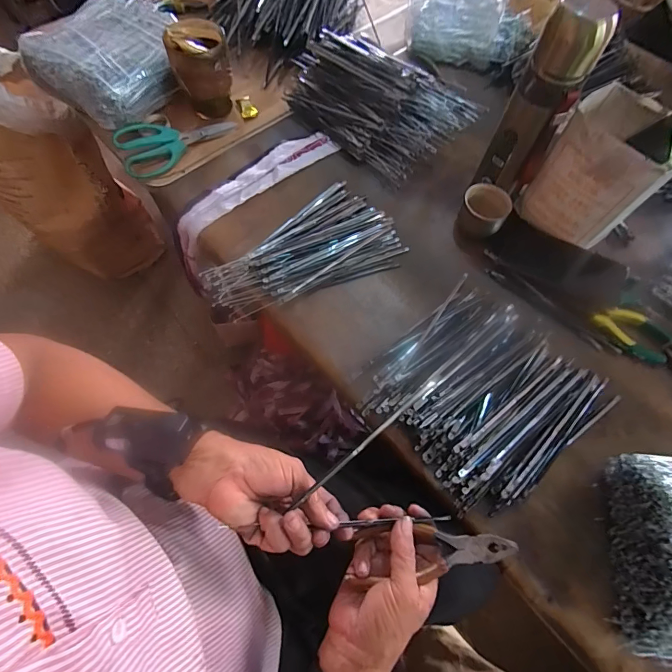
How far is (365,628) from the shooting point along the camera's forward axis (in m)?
0.296

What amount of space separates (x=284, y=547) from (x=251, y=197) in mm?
469

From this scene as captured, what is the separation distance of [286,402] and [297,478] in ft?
2.093

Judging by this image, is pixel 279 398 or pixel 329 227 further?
pixel 279 398

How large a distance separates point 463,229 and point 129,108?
538 mm

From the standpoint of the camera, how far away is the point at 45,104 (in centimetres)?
80.5

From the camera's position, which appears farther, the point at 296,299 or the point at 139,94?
the point at 139,94

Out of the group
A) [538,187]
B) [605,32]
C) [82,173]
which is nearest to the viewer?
[605,32]

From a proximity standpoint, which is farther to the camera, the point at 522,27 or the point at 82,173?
the point at 82,173

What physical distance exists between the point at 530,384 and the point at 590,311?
14.3 centimetres

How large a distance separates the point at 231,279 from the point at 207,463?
0.264 m

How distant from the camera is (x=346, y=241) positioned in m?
0.528

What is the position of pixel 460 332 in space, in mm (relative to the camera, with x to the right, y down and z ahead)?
(152, -4, 470)

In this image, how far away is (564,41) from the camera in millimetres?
380

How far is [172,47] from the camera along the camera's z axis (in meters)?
0.567

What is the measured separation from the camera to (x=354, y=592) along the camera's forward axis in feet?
1.068

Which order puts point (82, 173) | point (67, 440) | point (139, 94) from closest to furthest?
1. point (67, 440)
2. point (139, 94)
3. point (82, 173)

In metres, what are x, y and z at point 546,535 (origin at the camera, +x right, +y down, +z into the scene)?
(0.223, 0.211, 0.404)

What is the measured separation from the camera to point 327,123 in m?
0.623

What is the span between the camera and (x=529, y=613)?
956 millimetres

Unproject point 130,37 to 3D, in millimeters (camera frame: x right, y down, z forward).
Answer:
(-327, -476, 610)

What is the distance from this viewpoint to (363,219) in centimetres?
54.5

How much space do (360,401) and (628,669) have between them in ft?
1.172
